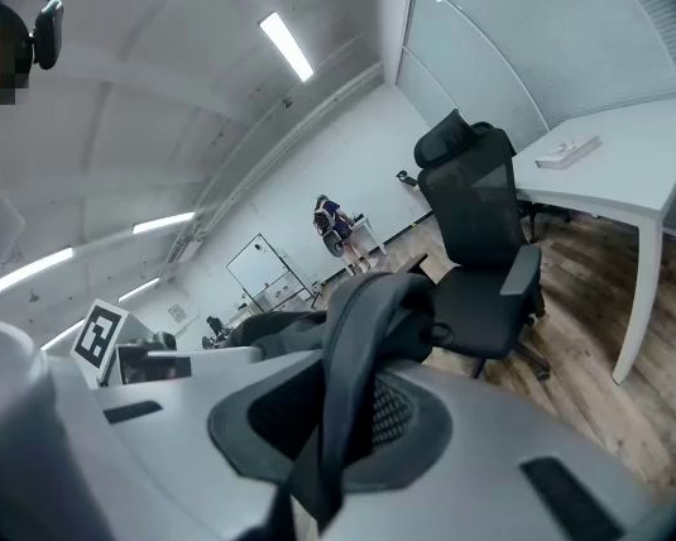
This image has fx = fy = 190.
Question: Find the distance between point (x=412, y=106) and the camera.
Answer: Maybe 2.56 meters.

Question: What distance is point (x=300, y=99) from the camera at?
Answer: Somewhere near 2.67 meters.

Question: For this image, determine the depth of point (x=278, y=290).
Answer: 4.07 meters or so.

